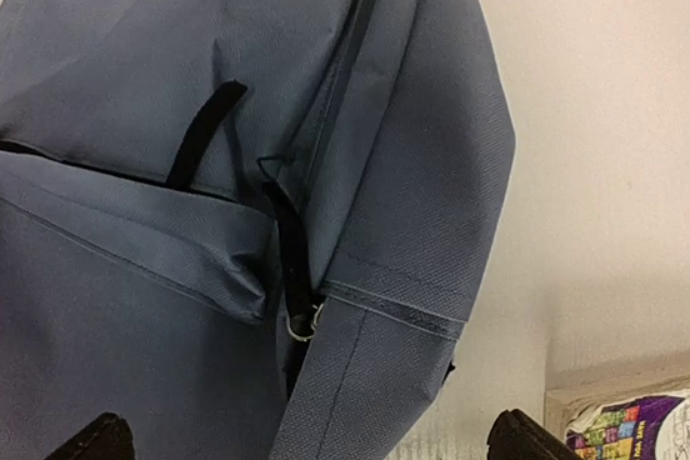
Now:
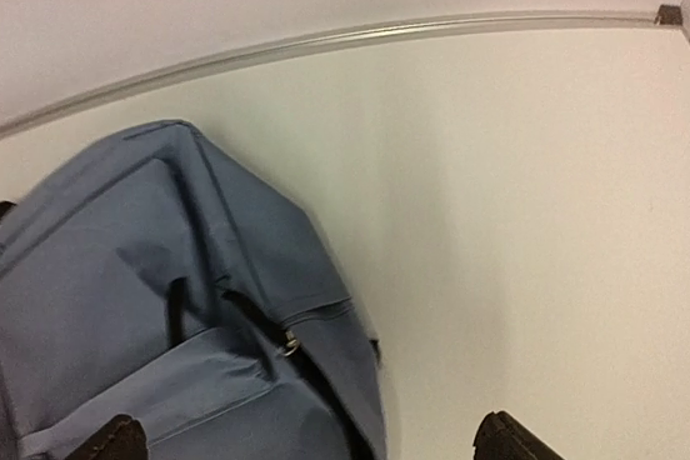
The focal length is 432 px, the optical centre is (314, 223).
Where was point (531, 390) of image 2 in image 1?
[641, 15]
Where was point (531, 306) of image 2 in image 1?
out of view
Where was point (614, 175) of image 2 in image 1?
out of view
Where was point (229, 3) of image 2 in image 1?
out of view
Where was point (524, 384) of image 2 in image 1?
[631, 8]
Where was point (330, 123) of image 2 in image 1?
out of view
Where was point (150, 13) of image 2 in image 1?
out of view
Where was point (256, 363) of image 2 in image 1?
moved
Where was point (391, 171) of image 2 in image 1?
out of view
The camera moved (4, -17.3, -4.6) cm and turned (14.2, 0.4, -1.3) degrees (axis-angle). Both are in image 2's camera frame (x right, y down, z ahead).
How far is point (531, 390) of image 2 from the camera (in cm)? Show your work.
Match in image 1: (641, 15)
Lens distortion: too large to triangulate
Depth ~ 24.0 cm
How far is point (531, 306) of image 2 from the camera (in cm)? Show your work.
Match in image 1: out of view, so can't triangulate
Depth ~ 26.1 cm
